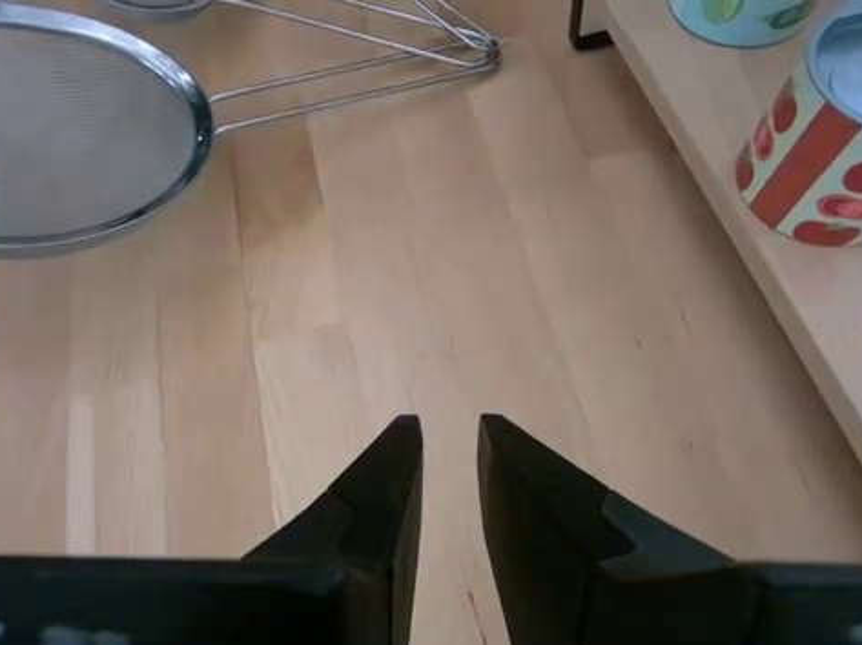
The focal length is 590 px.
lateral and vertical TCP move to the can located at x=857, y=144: Right: 13.7 centimetres, then up: 4.9 centimetres.
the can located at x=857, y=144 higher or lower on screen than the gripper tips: Higher.
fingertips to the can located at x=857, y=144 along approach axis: 9.8 centimetres.
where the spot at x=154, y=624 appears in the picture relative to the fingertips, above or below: Below.
